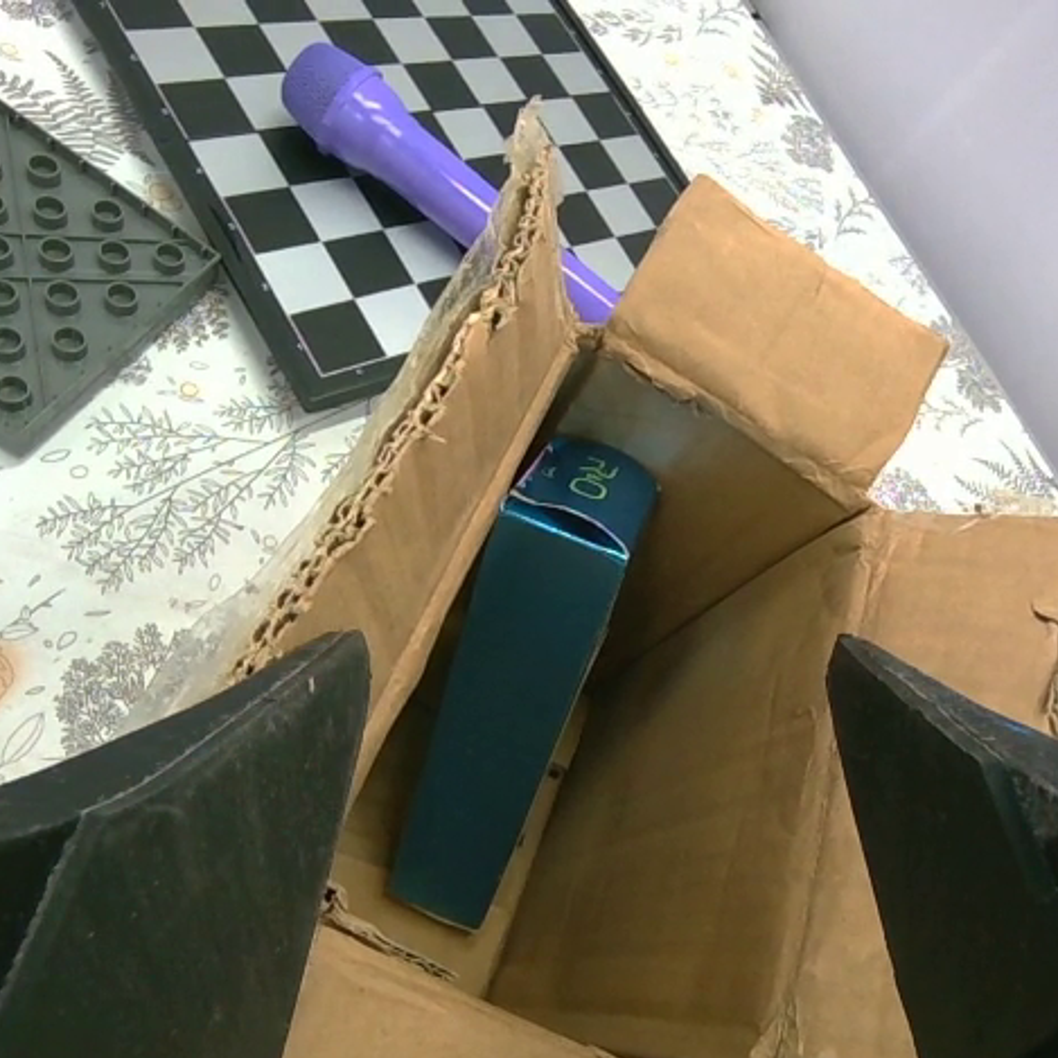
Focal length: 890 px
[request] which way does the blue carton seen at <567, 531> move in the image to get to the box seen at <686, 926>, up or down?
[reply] down
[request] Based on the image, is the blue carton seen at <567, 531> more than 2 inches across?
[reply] No
